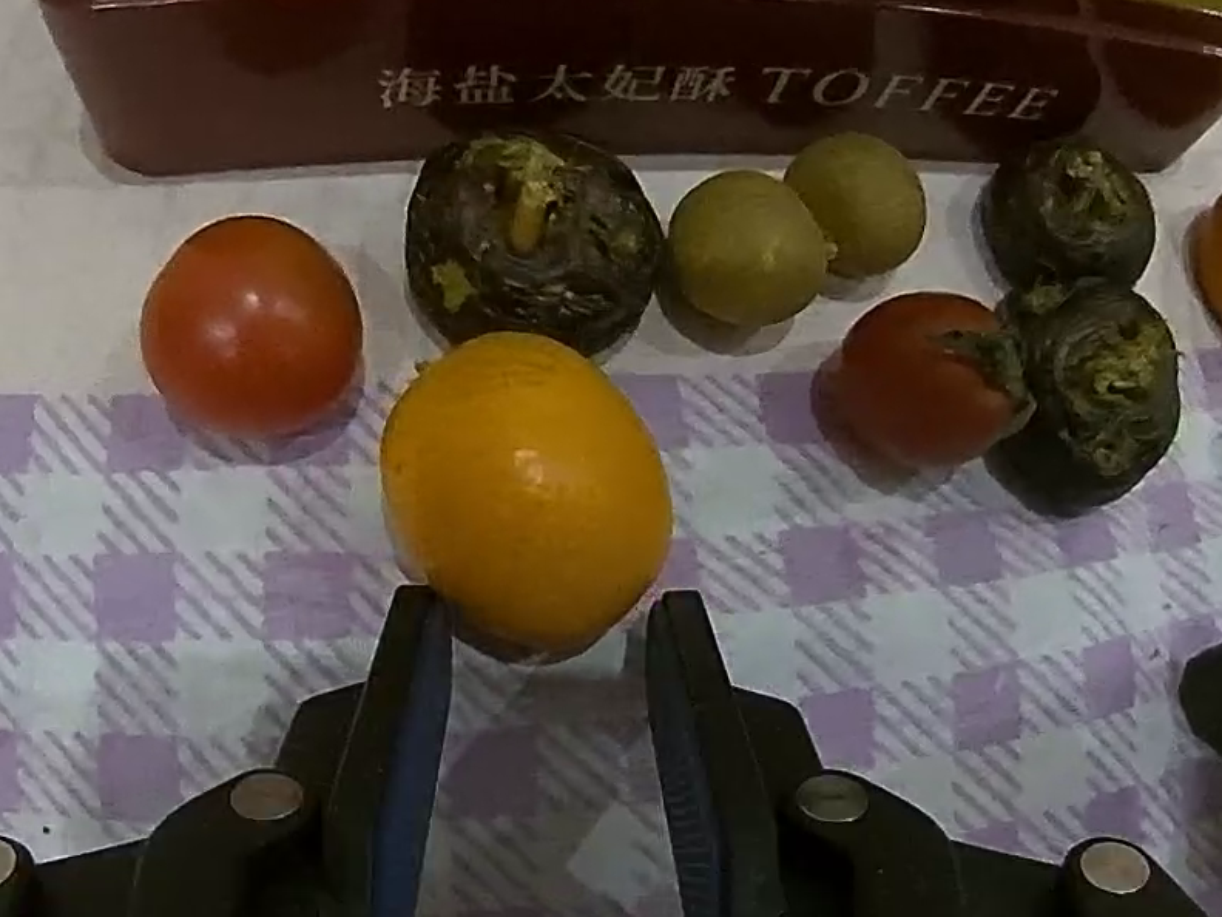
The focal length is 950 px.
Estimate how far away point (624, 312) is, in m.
0.138
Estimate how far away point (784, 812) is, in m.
0.076
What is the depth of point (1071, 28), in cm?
13.6
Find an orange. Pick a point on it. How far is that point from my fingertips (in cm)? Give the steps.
Where the fingertips would meet: pixel (539, 614), depth ≈ 13.1 cm
Orange: pixel (523, 477), depth ≈ 10.9 cm
Ahead = object depth - fingertip depth = 10.9 - 13.1 = -2.2 cm
Right of the fingertips ≈ -0.2 cm
Down from the fingertips ≈ -2.2 cm
Total distance = √(ahead² + right² + down²) = √((-2.2)² + (-0.2)² + (-2.2)²) = 3.1 cm
